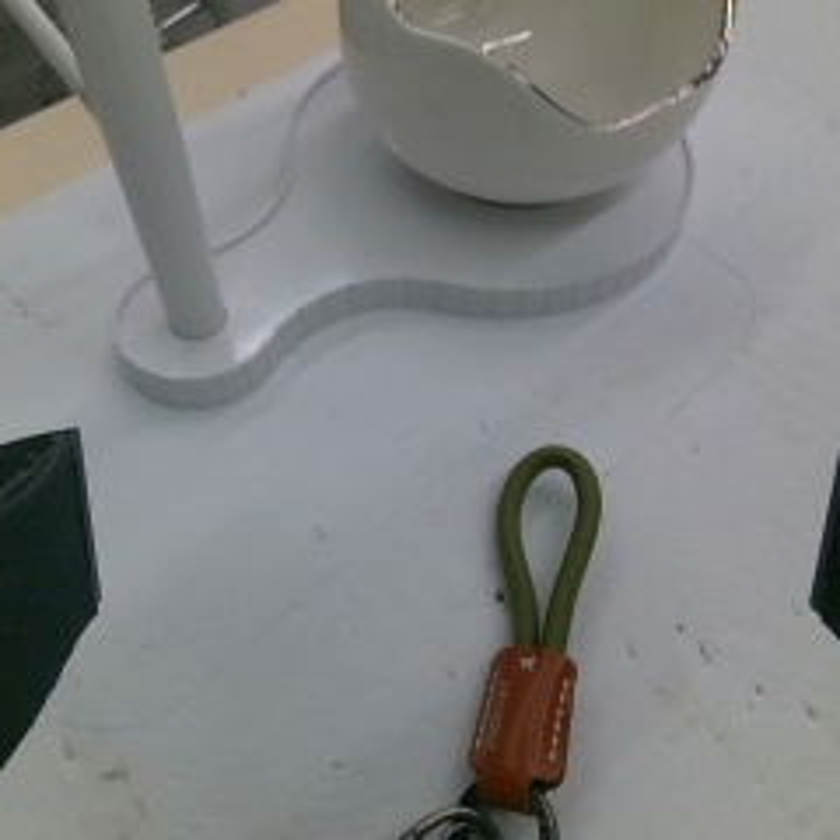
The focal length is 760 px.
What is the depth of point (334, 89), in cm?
33.7
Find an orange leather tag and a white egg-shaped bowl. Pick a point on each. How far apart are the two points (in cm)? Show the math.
Orange leather tag: pixel (519, 743), depth: about 18.4 cm
White egg-shaped bowl: pixel (523, 96), depth: about 22.4 cm
Offset across the image: about 17.5 cm
Depth offset = 22.4 - 18.4 = 4.0 cm
Distance = sqrt(offset across the image^2 + depth offset^2) = sqrt(17.5^2 + 4.0^2) = 18.0 cm
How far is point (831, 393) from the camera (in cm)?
26.3
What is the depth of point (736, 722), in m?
0.202
